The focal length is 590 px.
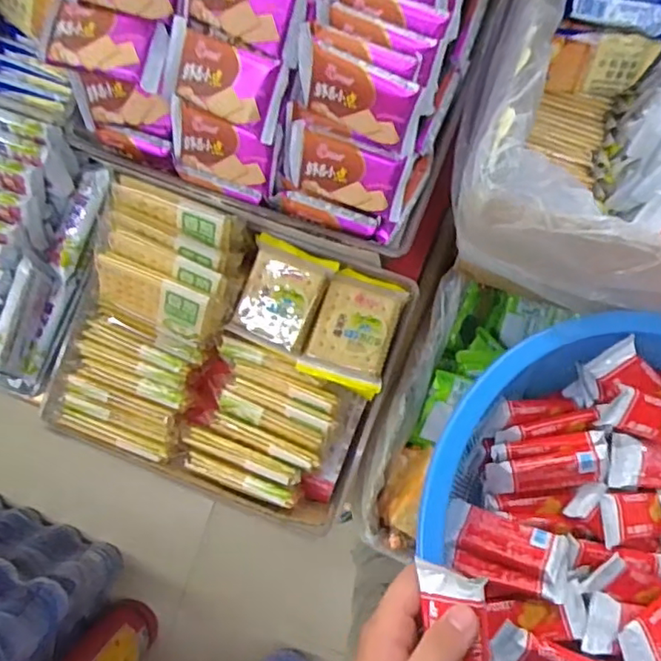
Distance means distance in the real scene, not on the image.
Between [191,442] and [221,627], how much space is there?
103.9cm

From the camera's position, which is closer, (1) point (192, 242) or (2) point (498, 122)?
(2) point (498, 122)

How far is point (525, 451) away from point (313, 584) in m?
1.198

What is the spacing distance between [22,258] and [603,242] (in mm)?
489

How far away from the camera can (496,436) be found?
477mm

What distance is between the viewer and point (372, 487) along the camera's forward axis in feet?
1.741

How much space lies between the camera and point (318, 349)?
53.2 centimetres

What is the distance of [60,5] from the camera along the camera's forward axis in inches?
17.10

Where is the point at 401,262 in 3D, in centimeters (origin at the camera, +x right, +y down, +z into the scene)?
(7.1, -6.8, 58.8)

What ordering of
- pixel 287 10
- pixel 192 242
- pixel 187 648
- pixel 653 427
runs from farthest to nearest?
pixel 187 648, pixel 192 242, pixel 653 427, pixel 287 10

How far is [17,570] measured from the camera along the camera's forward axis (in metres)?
1.151

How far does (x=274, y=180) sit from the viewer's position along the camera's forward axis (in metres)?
0.466

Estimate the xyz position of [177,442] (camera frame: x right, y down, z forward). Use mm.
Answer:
(-141, 103, 542)

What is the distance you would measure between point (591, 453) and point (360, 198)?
264 millimetres

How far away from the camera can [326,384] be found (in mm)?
538

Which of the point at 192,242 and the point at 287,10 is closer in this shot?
the point at 287,10

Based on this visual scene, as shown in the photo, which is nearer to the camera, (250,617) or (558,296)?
(558,296)

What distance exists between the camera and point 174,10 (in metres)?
0.424

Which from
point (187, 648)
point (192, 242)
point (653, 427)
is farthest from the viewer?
point (187, 648)

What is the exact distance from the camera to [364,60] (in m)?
0.385

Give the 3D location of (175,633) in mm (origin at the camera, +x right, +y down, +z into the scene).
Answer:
(-350, 683, 1331)

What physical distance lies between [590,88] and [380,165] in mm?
216

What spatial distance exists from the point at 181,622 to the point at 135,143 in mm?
1206
